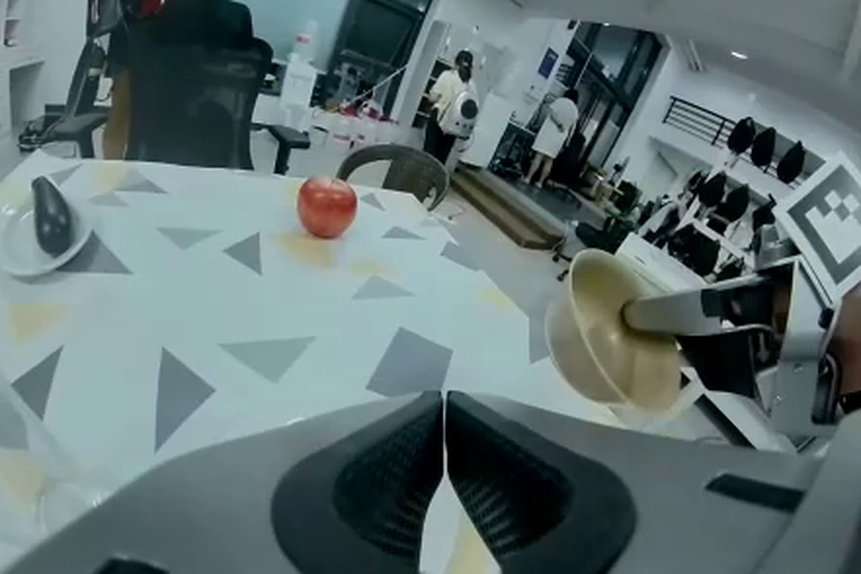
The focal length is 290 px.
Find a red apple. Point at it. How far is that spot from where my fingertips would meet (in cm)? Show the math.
Where the fingertips would meet: pixel (461, 382), depth ≈ 11.0 cm
Red apple: pixel (325, 202), depth ≈ 34.8 cm
Ahead = object depth − fingertip depth = 34.8 − 11.0 = 23.8 cm
Right of the fingertips ≈ -15.1 cm
Down from the fingertips ≈ -10.9 cm
Total distance = √(ahead² + right² + down²) = √(23.8² + (-15.1)² + (-10.9)²) = 30.2 cm
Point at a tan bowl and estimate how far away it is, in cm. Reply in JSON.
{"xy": [623, 368], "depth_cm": 19.1}
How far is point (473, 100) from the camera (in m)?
2.64
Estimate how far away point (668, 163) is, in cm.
442.9
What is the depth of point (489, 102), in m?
3.57
